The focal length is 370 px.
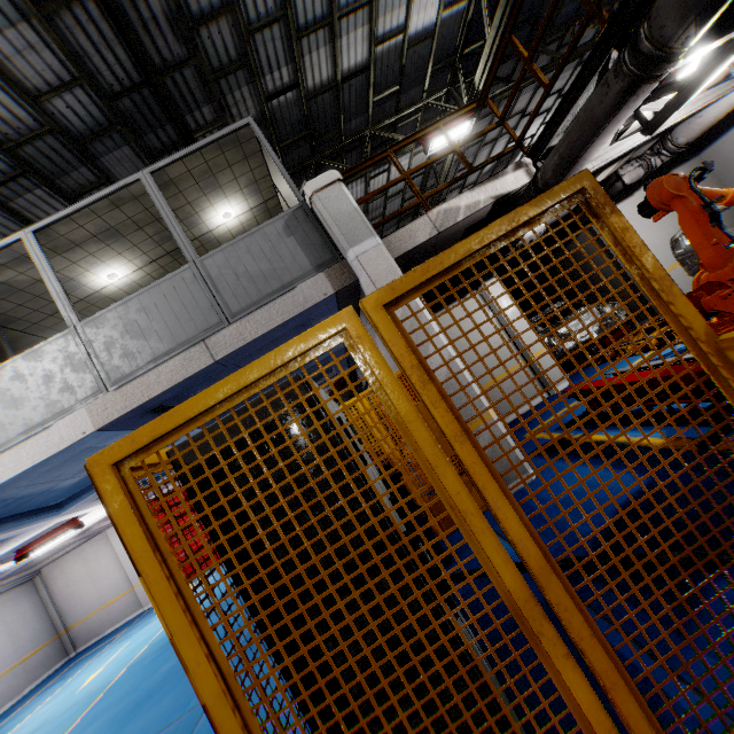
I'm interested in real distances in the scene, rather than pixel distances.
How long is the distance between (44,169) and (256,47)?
4.72m

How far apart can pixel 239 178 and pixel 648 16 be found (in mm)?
6298

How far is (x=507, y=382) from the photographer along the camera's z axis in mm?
9156

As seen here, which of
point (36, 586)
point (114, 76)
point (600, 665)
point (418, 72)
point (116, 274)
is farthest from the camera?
point (36, 586)

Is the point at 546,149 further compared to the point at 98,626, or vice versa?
the point at 98,626

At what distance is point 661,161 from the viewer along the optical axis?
8.23 meters

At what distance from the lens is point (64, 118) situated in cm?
650

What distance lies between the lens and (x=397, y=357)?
1.22m

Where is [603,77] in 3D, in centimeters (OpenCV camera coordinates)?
(260, -318, 403)

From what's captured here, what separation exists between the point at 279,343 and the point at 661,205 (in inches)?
228

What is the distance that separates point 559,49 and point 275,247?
13822 mm

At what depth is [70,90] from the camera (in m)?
6.18

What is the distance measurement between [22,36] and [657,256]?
1364 cm

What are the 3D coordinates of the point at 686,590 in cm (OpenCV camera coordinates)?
(194, 136, 223)

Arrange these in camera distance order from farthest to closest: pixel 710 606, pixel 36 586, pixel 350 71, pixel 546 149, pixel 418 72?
pixel 36 586, pixel 418 72, pixel 350 71, pixel 546 149, pixel 710 606

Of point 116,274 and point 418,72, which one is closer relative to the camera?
point 116,274

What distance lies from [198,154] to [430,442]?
6960mm

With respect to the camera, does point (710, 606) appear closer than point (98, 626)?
Yes

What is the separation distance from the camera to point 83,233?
20.6 feet

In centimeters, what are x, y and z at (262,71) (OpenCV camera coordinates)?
(-220, -619, 769)

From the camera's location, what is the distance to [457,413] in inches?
47.9

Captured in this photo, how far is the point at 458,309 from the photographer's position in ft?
30.9

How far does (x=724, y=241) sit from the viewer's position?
377cm
